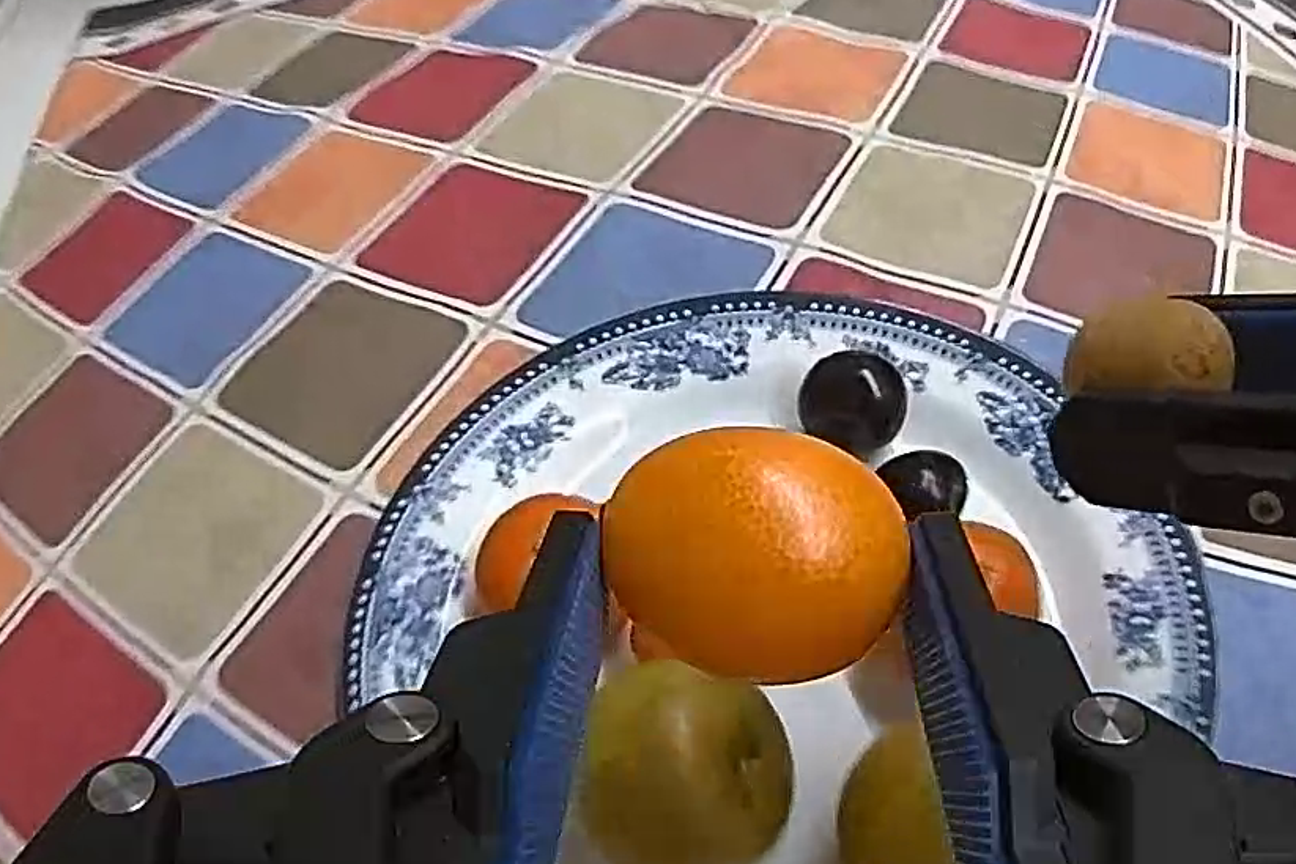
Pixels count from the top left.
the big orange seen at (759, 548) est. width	35 mm.
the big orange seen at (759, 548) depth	101 mm.
